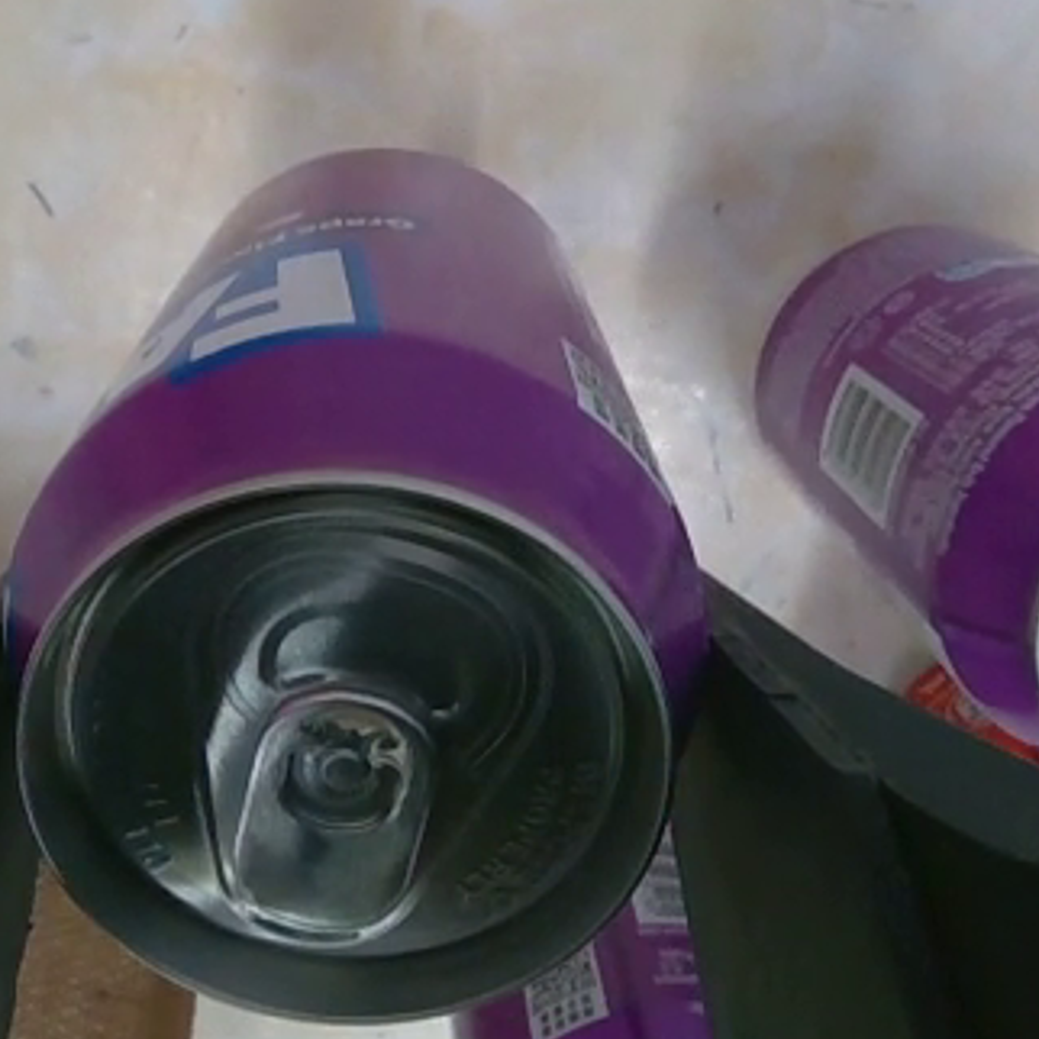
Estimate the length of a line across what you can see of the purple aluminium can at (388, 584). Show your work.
Real size: about 5.8 cm
Edges: (22, 744), (652, 470)
Size in pixels = sqrt((652 - 22)^2 + (744 - 470)^2) = 687 px
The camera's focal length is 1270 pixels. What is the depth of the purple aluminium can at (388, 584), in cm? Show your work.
Distance from the camera = focal length * real size / size in pixels = 1270 * 5.8 / 687 = 10.7 cm
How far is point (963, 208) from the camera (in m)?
0.26
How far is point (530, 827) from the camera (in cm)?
10.8
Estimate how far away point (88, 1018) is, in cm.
24.1
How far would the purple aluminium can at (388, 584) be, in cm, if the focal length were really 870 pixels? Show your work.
Distance from the camera = focal length * real size / size in pixels = 870 * 5.8 / 687 = 7.3 cm
